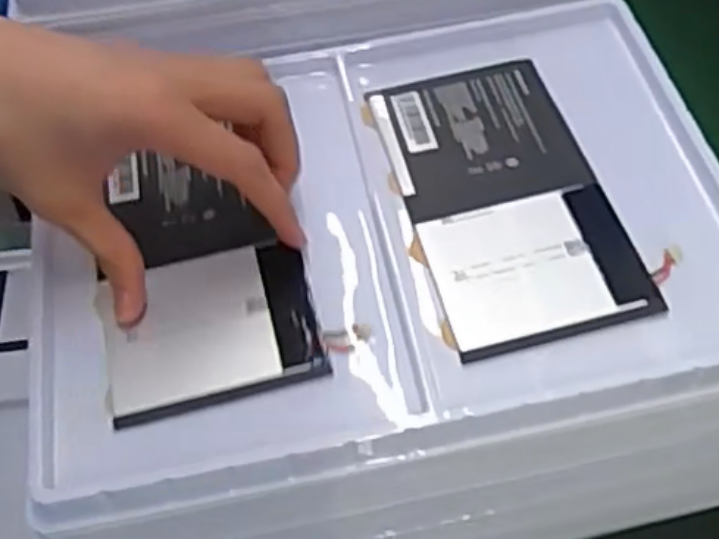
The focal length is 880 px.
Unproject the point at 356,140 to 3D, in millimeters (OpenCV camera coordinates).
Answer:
(-1, -64, 453)

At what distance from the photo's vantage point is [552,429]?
351 mm

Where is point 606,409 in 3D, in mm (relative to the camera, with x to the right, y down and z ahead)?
(100, 57, 350)

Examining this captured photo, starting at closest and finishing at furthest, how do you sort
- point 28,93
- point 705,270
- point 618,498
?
point 28,93, point 705,270, point 618,498

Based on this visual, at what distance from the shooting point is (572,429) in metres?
0.354

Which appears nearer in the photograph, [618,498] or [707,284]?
[707,284]

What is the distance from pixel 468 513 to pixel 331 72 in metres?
0.243

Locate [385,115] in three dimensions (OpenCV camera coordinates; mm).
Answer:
(14, -78, 462)

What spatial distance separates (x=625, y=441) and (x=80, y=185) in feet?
0.815

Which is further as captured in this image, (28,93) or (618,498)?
(618,498)

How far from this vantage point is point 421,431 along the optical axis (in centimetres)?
34.3

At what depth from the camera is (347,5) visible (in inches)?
19.58

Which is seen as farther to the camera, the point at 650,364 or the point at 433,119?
the point at 433,119

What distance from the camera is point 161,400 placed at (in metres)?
0.365

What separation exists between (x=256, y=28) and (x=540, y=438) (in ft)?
0.922

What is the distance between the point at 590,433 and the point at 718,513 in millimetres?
141

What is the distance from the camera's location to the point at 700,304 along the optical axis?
0.371 m

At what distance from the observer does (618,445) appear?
0.371 metres

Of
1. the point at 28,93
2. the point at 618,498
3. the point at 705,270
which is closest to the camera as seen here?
the point at 28,93

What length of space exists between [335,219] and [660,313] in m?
0.151

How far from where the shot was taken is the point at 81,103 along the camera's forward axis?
0.352 metres

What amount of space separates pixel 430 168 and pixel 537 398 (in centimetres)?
14.0

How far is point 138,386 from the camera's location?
37.0 centimetres
